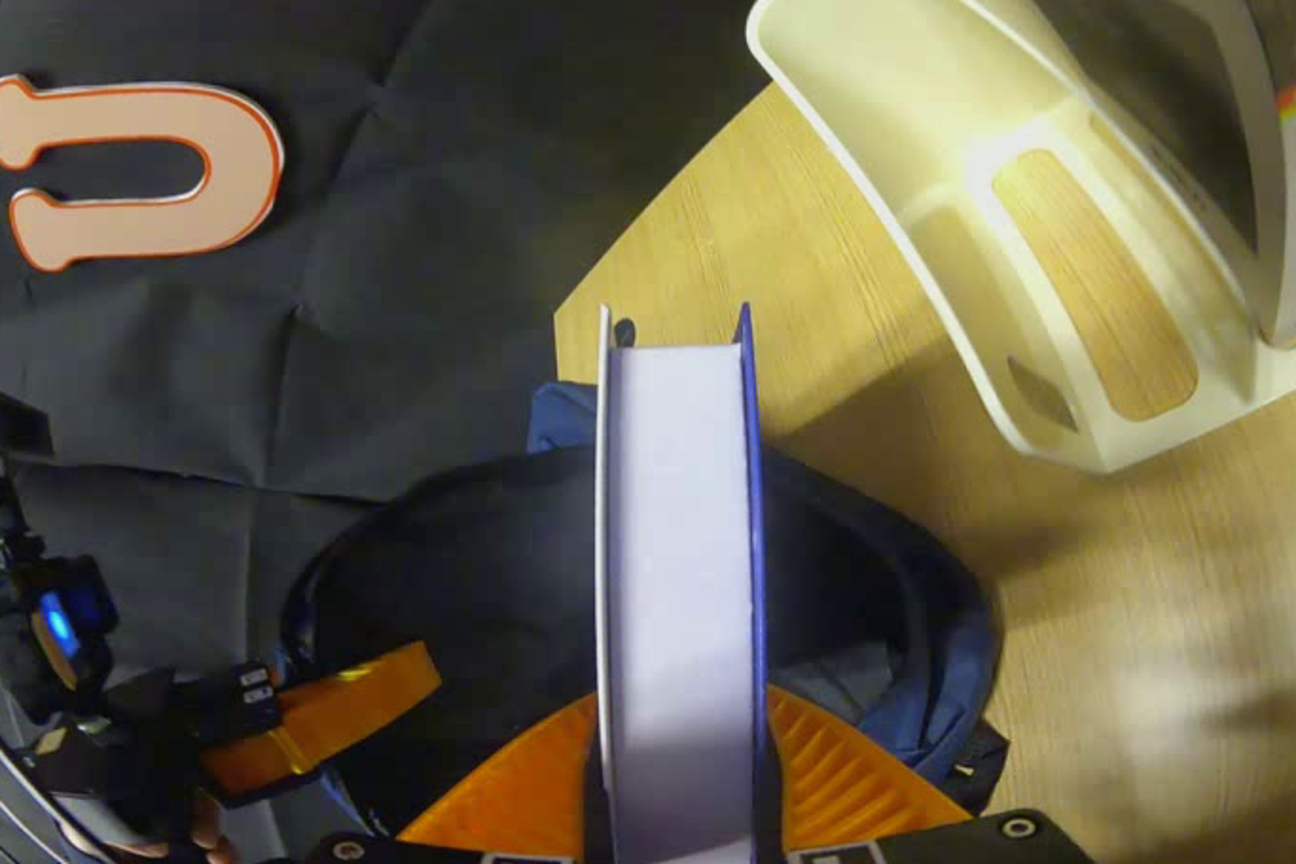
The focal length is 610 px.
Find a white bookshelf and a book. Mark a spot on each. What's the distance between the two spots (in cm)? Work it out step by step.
White bookshelf: at (957, 99), depth ~ 25.6 cm
Book: at (679, 628), depth ~ 11.4 cm
Gap across the image ~ 29.6 cm
Depth gap = 25.6 - 11.4 = 14.2 cm
Total distance = sqrt(gap across the image**2 + depth gap**2) = sqrt(29.6**2 + 14.2**2) = 32.8 cm
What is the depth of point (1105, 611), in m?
0.230
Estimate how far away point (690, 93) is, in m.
0.471
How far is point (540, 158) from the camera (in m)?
0.512
